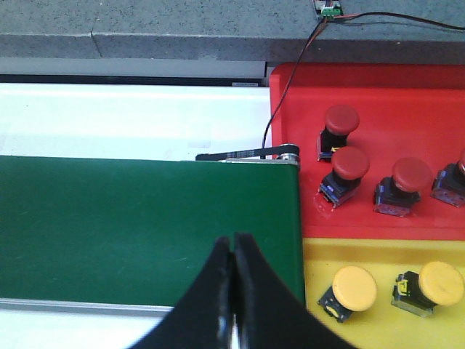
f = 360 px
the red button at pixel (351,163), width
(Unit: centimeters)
Around 3.6cm, I'd say.
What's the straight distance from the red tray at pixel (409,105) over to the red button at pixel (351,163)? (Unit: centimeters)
Approximately 19.7cm.
